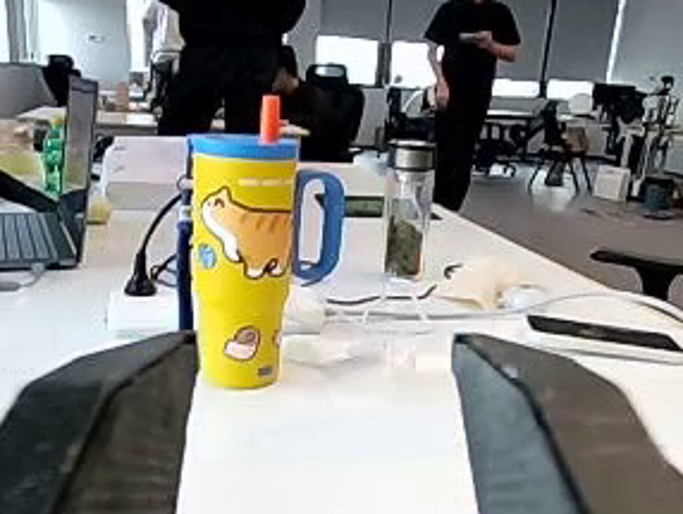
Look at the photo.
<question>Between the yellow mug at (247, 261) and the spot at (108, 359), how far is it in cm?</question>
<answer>49.5</answer>
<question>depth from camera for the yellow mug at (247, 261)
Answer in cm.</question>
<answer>57.3</answer>
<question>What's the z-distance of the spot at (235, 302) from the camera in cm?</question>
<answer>58.2</answer>
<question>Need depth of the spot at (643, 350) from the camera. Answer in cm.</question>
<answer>74.6</answer>
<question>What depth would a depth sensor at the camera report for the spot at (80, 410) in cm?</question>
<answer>6.8</answer>
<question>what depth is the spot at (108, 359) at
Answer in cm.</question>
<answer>8.0</answer>
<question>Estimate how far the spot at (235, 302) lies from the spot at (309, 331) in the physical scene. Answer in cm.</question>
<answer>14.9</answer>
